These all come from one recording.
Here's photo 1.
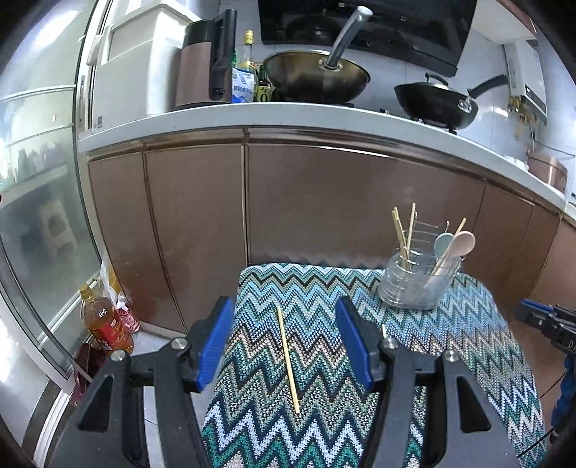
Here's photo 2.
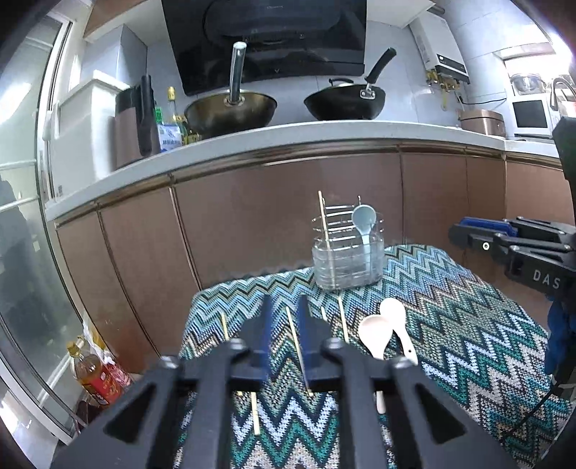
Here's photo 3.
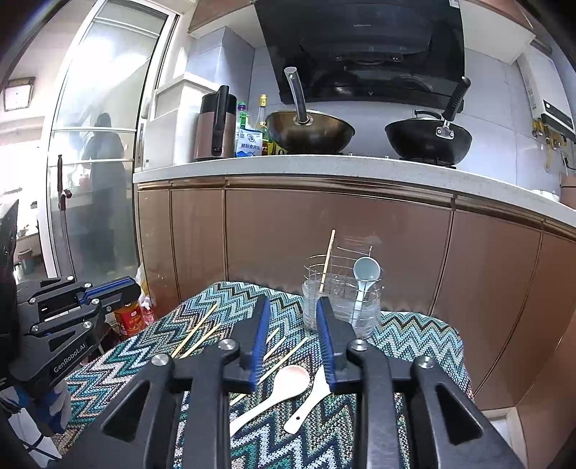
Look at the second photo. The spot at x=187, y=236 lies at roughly 49.9 centimetres from the camera.
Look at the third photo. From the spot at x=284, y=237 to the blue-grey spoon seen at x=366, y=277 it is 23.7 centimetres.
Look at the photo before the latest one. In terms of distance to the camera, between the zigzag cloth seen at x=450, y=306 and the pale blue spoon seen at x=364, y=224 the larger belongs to the pale blue spoon.
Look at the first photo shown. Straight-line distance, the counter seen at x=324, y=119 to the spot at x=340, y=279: 32.2 centimetres.
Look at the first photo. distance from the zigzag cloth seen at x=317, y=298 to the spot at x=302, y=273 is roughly 8.2 centimetres
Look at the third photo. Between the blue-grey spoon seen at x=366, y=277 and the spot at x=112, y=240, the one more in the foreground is the blue-grey spoon seen at x=366, y=277.
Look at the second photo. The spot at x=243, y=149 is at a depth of 44.2 centimetres.
